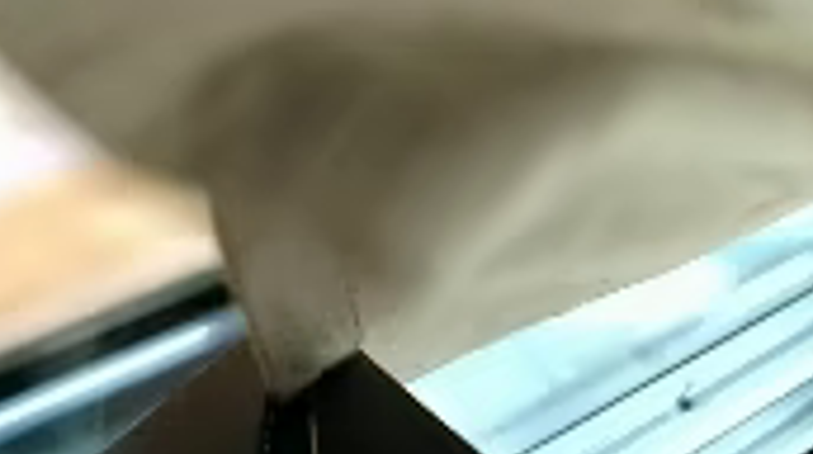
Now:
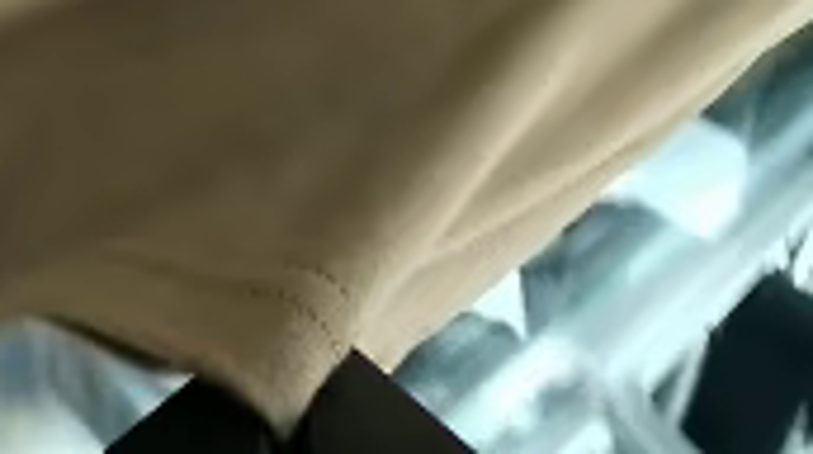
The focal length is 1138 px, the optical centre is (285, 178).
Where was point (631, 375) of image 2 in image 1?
out of view
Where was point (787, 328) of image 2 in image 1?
out of view
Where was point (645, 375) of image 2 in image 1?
out of view
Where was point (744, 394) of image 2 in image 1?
out of view
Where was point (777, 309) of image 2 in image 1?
out of view
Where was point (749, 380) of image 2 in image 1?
out of view
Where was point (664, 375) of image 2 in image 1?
out of view
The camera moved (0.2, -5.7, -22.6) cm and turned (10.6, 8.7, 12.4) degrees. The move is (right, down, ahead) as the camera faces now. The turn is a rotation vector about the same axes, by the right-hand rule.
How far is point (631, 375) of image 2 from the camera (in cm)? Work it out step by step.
Match in image 1: out of view, so can't triangulate
Depth ≈ 68.5 cm
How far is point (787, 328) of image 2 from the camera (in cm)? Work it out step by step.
Match in image 1: out of view, so can't triangulate
Depth ≈ 74.7 cm
